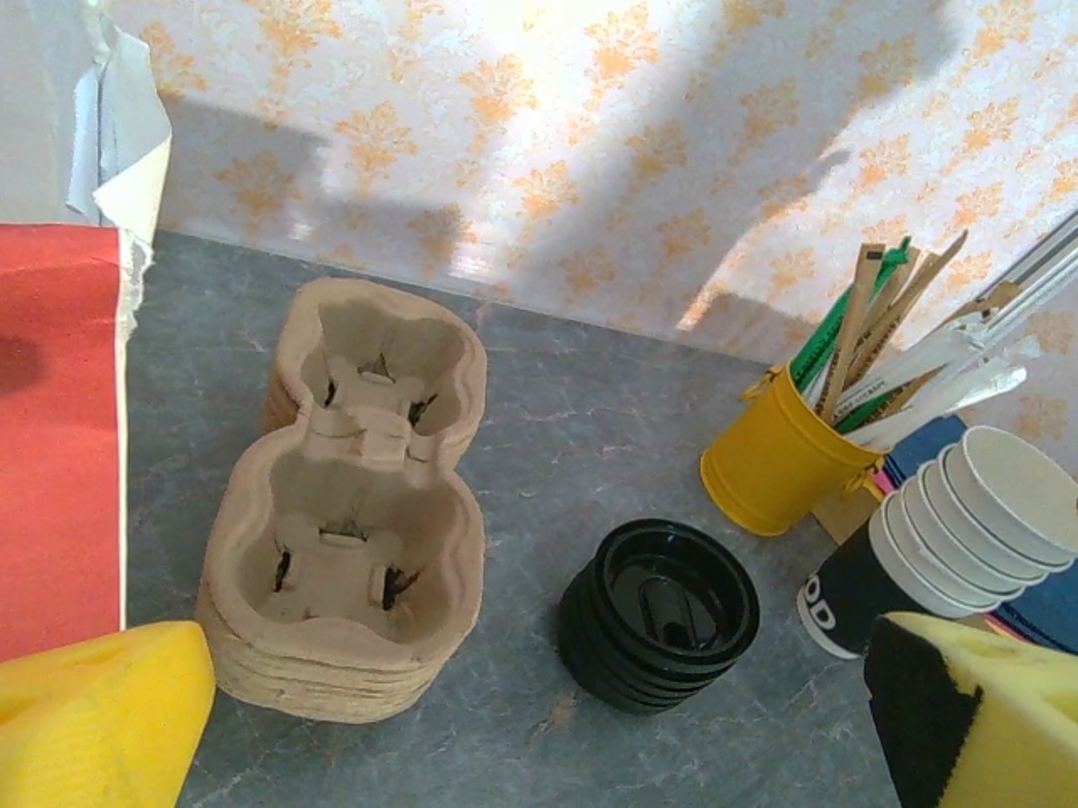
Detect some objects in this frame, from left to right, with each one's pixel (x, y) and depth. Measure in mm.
- red paper bag: [61, 539], 143 mm
- black plastic cup lid: [667, 584], 374 mm
- yellow metal bucket: [770, 468], 493 mm
- paper cup: [839, 605], 462 mm
- wooden stir stick: [871, 256], 416 mm
- paper cup: [908, 526], 422 mm
- paper cup: [928, 489], 414 mm
- paper cup: [972, 534], 394 mm
- paper cup: [1009, 485], 406 mm

